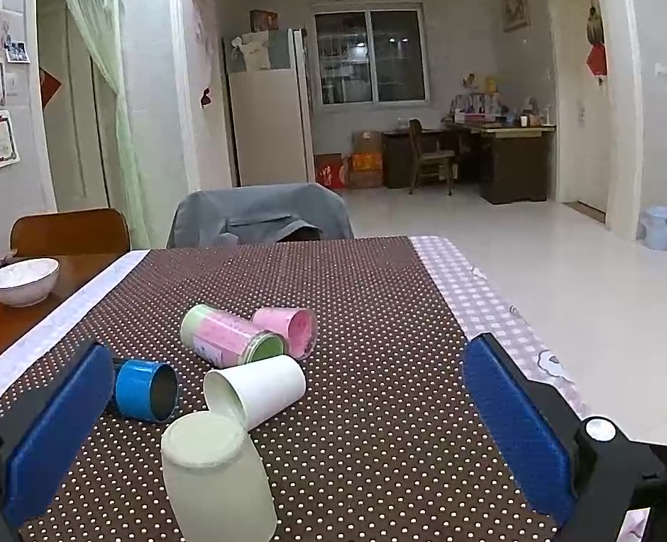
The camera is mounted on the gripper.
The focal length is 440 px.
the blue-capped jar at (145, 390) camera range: 40 cm
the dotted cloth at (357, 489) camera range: 34 cm
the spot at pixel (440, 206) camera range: 399 cm
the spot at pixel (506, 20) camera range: 415 cm
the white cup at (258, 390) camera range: 40 cm
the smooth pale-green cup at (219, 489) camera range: 25 cm
